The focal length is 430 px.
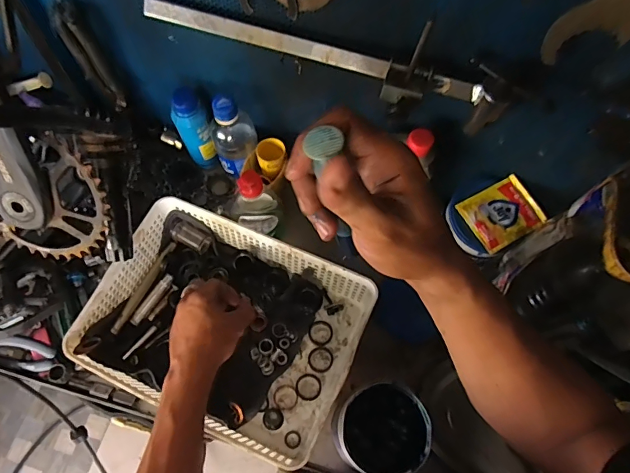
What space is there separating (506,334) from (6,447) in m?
1.554

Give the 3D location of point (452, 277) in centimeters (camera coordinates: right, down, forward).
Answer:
(9.2, 2.8, 29.3)

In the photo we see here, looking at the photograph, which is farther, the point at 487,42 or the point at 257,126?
the point at 257,126

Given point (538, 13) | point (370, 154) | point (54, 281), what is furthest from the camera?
point (54, 281)

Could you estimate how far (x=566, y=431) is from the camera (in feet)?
1.136

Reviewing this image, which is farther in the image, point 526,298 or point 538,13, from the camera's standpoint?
point 526,298

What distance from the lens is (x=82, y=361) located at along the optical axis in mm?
495

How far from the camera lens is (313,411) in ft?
1.793

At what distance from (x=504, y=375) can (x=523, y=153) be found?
32.7cm

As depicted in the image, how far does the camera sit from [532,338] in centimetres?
33.5

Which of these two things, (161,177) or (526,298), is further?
(161,177)

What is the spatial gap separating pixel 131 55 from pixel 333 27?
29.5 centimetres

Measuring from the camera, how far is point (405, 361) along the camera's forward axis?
579 millimetres

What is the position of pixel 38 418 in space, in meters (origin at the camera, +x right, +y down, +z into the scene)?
(-0.878, 0.579, 1.280)

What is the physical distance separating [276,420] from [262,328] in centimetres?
12.3

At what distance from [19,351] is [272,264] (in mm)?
376

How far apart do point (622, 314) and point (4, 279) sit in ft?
2.608

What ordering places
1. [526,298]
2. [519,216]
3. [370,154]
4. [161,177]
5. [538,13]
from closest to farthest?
[370,154] < [538,13] < [526,298] < [519,216] < [161,177]

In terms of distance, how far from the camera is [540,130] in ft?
1.671

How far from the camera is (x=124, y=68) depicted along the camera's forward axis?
2.014 ft

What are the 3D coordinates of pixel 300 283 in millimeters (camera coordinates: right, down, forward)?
(-21, 69, 610)

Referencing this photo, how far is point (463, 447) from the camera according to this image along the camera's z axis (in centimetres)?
55.1

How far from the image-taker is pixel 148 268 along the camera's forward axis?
61.3cm
